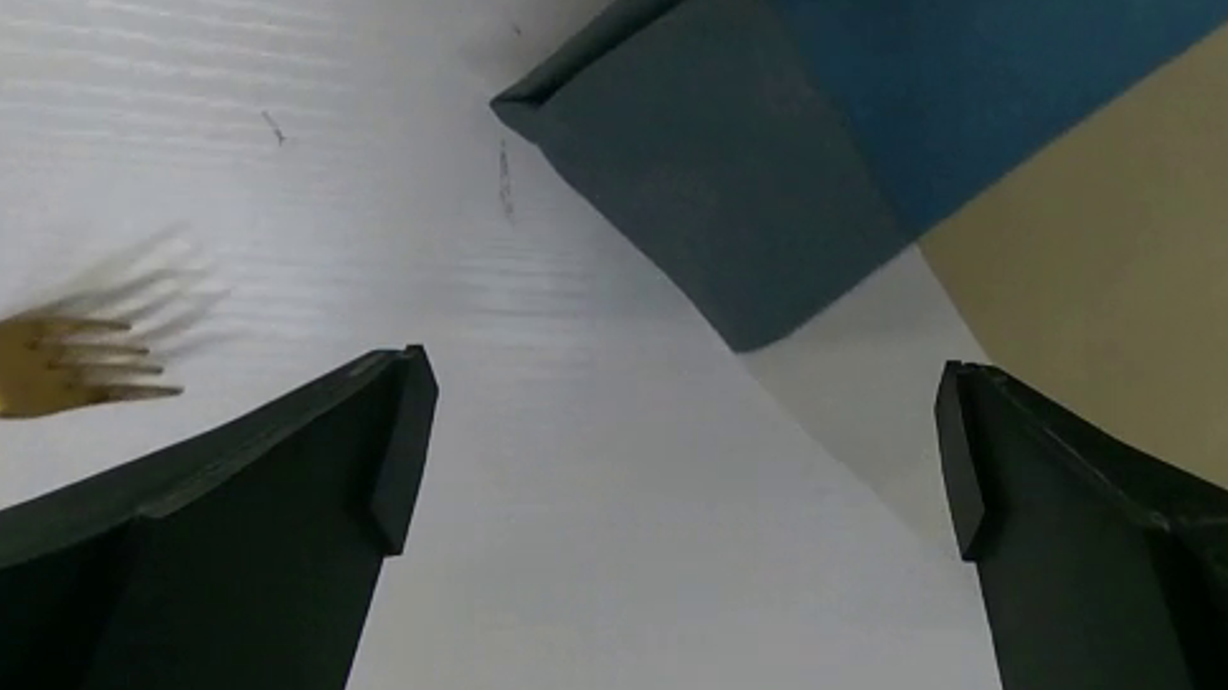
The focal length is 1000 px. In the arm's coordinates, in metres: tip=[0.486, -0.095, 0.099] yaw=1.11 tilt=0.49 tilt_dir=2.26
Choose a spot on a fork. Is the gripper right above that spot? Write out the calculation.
Fork: at (26, 366)
Going straight down, the gripper lands at: (619, 199)
Offset right in the image ≈ -0.129 m
Offset up in the image ≈ -0.032 m
Image right, in the arm's axes = (cos(yaw), sin(yaw)) = (cos(1.11), sin(1.11)) = (0.445, 0.896)
Image up, in the arm's axes = (-sin(yaw), cos(yaw)) = (-0.896, 0.445)
Move = offset right · image right + offset up · image up = -0.129 · (0.445, 0.896) + (-0.032) · (-0.896, 0.445) = (-0.029, -0.130) m
Goal = tip + move = (0.486, -0.095) + (-0.029, -0.130) = (0.457, -0.225) m
Distance to move = √((-0.029)² + (-0.130)²) = 0.133 m
Lined up (within 0.02 m)? 0.133 ≥ 0.02, so no
